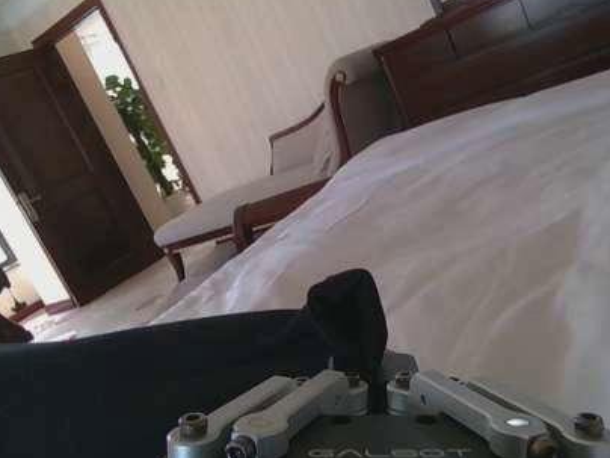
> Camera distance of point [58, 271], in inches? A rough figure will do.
186
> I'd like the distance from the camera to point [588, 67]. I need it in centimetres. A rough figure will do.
248
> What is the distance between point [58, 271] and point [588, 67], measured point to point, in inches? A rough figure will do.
158
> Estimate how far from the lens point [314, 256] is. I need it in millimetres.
781
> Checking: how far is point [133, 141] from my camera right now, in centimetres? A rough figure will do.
537
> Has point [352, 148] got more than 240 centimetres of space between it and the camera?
Yep
